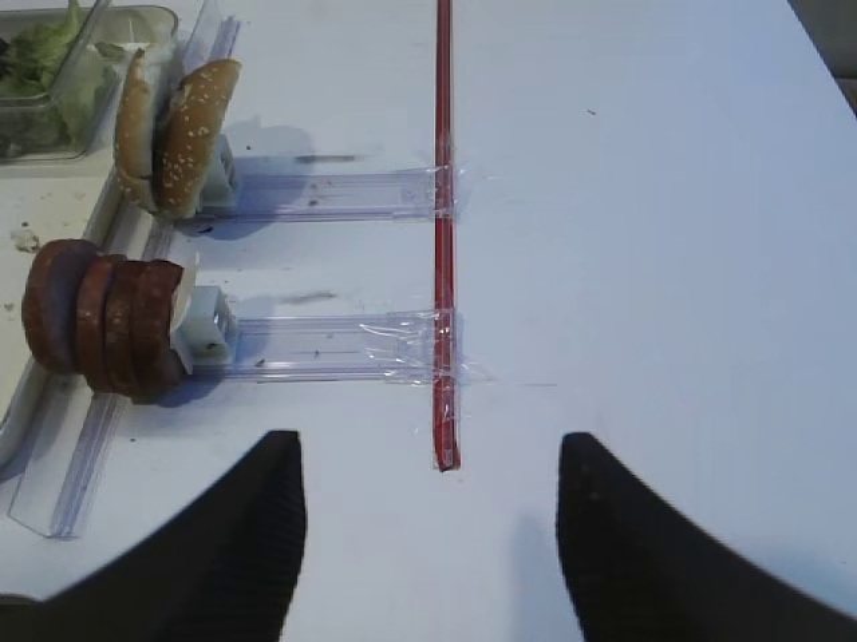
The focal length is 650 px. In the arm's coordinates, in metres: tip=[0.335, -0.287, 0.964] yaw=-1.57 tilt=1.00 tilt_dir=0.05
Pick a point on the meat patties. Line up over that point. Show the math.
Meat patties: pixel (101, 332)
Spot straight below the gripper: (460, 634)
Offset right in the image: about -0.148 m
Offset up in the image: about 0.109 m
Image right, in the arm's axes = (cos(yaw), sin(yaw)) = (cos(-1.57), sin(-1.57)) = (0.001, -1.000)
Image up, in the arm's axes = (-sin(yaw), cos(yaw)) = (1.000, 0.001)
Move = offset right * image right + offset up * image up = -0.148 * (0.001, -1.000) + 0.109 * (1.000, 0.001) = (0.109, 0.148) m
Target = tip + move = (0.335, -0.287) + (0.109, 0.148) = (0.444, -0.139) m
Distance to move = sqrt(0.109^2 + 0.148^2) = 0.184 m
Lined up to begin with (within 0.02 m)? 0.184 >= 0.02, so no
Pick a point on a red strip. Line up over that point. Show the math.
Red strip: pixel (443, 229)
Spot straight below the gripper: (460, 634)
Offset right in the image: about -0.005 m
Offset up in the image: about 0.214 m
Image right, in the arm's axes = (cos(yaw), sin(yaw)) = (cos(-1.57), sin(-1.57)) = (0.001, -1.000)
Image up, in the arm's axes = (-sin(yaw), cos(yaw)) = (1.000, 0.001)
Move = offset right * image right + offset up * image up = -0.005 * (0.001, -1.000) + 0.214 * (1.000, 0.001) = (0.214, 0.005) m
Target = tip + move = (0.335, -0.287) + (0.214, 0.005) = (0.549, -0.282) m
Distance to move = sqrt(0.214^2 + 0.005^2) = 0.214 m
Lined up to begin with (within 0.02 m)? 0.214 >= 0.02, so no
